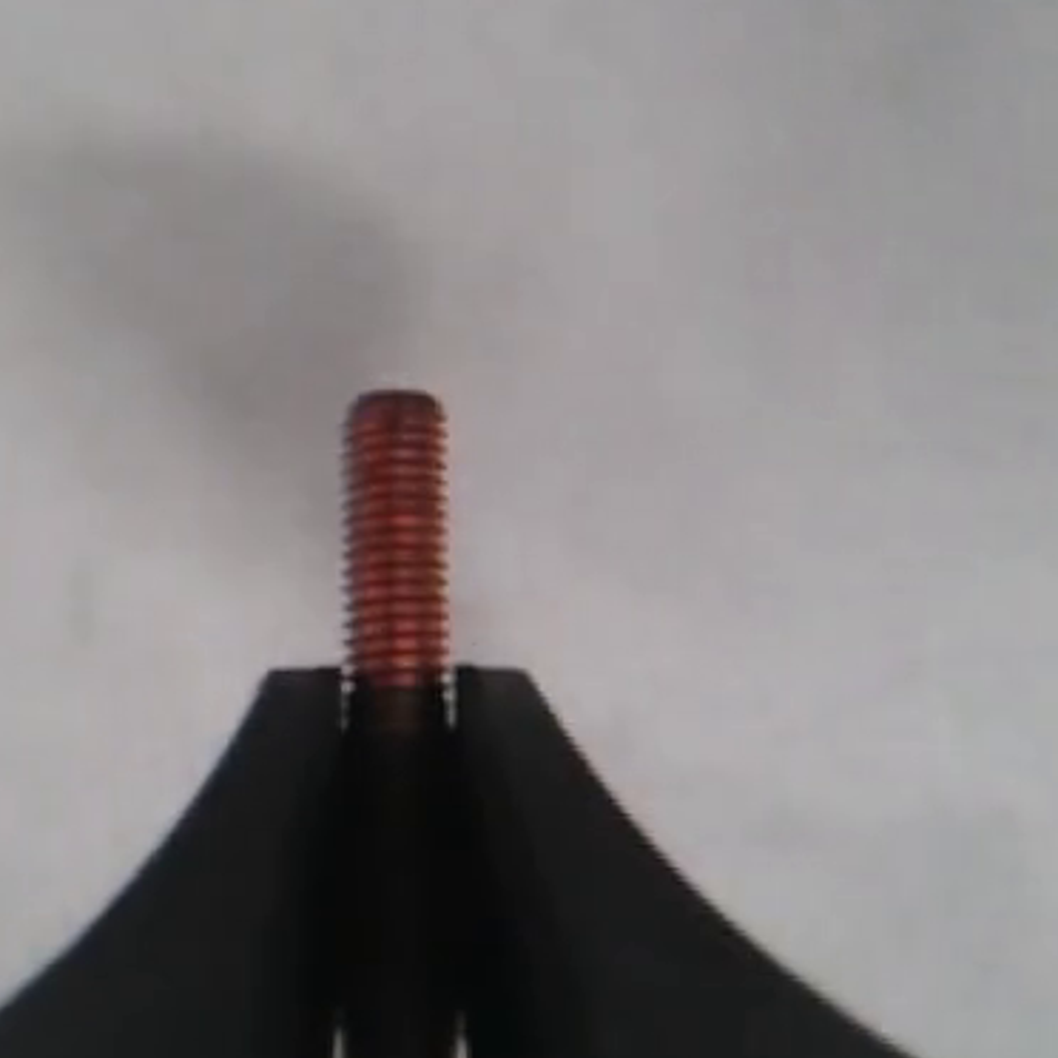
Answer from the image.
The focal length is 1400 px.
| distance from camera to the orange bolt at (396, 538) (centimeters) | 10.8 |
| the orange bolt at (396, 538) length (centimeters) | 2.3 |
